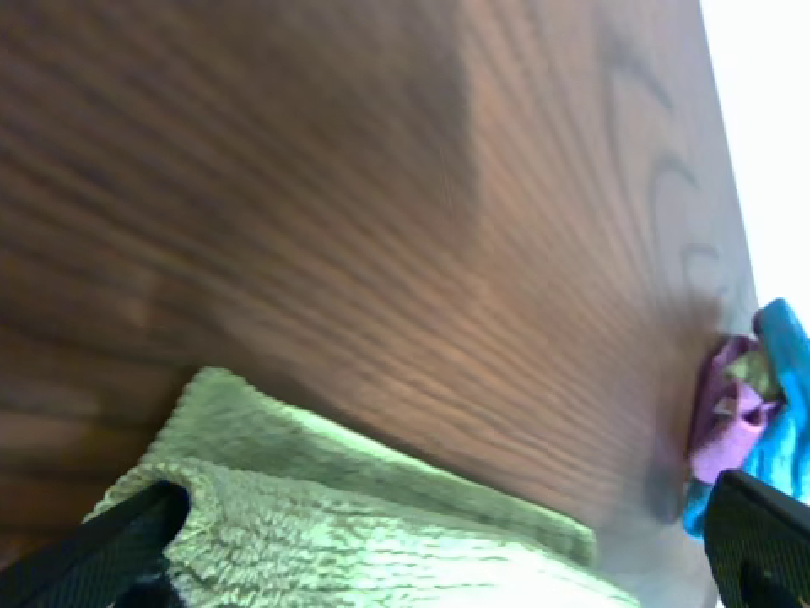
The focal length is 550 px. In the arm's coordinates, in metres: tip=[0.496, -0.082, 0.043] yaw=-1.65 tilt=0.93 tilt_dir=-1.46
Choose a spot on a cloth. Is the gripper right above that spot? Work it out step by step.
Cloth: pixel (329, 524)
Going straight down, the gripper lands at: (271, 416)
Error right in the image ≈ 0.002 m
Error up in the image ≈ -0.024 m
Image right, in the arm's axes = (cos(yaw), sin(yaw)) = (cos(-1.65), sin(-1.65)) = (-0.079, -0.997)
Image up, in the arm's axes = (-sin(yaw), cos(yaw)) = (0.997, -0.079)
Move = error right × image right + error up × image up = 0.002 × (-0.079, -0.997) + (-0.024) × (0.997, -0.079) = (-0.024, 0.000) m
Target = tip + move = (0.496, -0.082) + (-0.024, 0.000) = (0.472, -0.082) m
Length of the move = √((-0.024)² + 0.000²) = 0.024 m
Lined up (within 0.02 m)? 0.024 ≥ 0.02, so no
